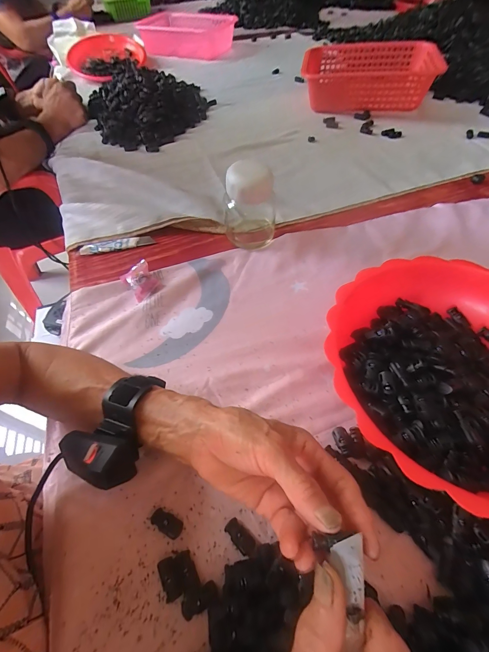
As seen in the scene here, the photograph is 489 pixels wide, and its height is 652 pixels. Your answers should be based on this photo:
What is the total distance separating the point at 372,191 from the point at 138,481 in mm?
561

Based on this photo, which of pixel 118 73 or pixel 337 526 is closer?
pixel 337 526

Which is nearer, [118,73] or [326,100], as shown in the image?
[326,100]

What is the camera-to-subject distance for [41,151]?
24.60 inches

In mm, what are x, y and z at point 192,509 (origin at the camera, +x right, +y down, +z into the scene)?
(-47, 164, 261)

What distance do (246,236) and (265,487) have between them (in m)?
0.354

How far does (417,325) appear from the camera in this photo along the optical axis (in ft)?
1.002

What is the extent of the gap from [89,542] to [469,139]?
0.911 metres

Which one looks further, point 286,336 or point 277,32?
point 277,32

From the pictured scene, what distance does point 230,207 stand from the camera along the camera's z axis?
421 millimetres

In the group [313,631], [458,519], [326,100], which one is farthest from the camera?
[326,100]

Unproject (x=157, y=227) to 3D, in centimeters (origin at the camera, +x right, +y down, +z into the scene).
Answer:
(-14.1, -15.9, 47.2)

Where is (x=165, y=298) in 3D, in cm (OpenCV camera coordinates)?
(-10.8, -3.8, 39.8)

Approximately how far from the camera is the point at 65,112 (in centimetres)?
66.3

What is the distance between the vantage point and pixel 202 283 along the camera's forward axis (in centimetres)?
41.4

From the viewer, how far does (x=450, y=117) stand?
2.218 ft

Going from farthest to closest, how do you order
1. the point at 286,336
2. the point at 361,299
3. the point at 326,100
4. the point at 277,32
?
1. the point at 277,32
2. the point at 326,100
3. the point at 286,336
4. the point at 361,299

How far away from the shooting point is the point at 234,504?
0.262 m

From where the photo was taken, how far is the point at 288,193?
513mm

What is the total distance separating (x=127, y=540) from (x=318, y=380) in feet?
0.760

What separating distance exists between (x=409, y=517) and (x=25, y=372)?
37.5 centimetres

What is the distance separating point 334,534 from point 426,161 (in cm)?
66.5

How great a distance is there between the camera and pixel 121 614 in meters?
0.223
